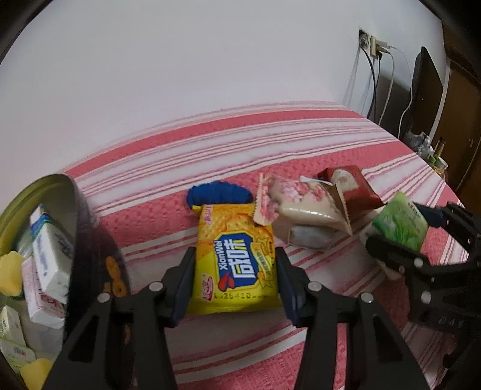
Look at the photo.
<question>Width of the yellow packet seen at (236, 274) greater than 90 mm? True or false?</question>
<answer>False</answer>
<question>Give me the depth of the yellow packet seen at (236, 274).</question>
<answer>0.090 m</answer>
